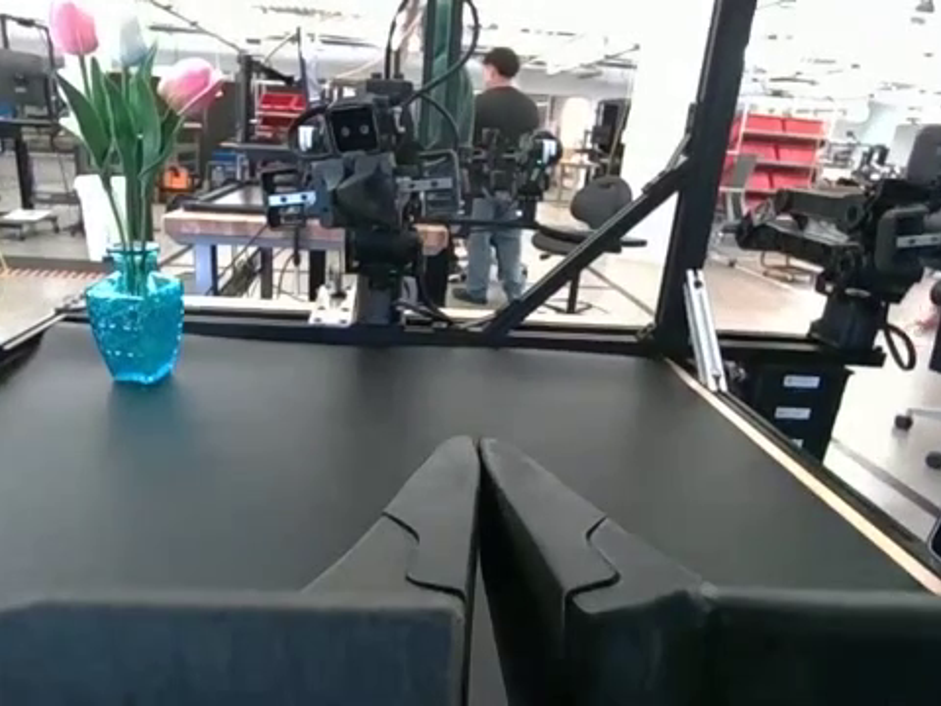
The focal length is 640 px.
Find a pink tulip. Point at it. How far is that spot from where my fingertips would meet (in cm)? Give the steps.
Where the fingertips would meet: at (482, 469), depth: about 11.0 cm
Pink tulip: at (191, 87), depth: about 48.4 cm
Forward = object depth - fingertip depth = 48.4 - 11.0 = 37.4 cm
Right of the fingertips: about -18.8 cm
Down from the fingertips: about -22.7 cm
Distance = sqrt(forward^2 + right^2 + down^2) = sqrt(37.4^2 + (-18.8)^2 + (-22.7)^2) = 47.6 cm
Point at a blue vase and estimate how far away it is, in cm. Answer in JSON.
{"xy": [138, 295], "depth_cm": 58.5}
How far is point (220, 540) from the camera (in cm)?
40.1
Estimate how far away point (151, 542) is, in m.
0.395
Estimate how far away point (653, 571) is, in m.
0.063
